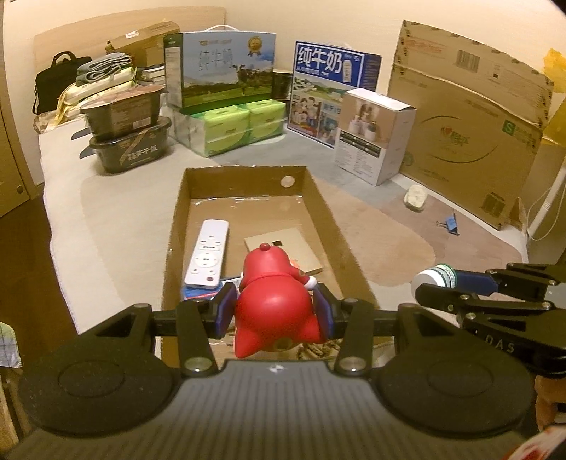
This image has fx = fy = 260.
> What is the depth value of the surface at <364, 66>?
I'd say 51 centimeters.
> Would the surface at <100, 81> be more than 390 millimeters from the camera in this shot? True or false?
True
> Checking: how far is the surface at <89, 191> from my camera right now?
Depth: 46 centimeters.
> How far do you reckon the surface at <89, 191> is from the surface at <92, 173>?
roughly 8 centimeters
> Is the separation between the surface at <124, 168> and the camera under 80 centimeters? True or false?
True
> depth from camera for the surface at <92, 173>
About 51 centimeters from the camera.
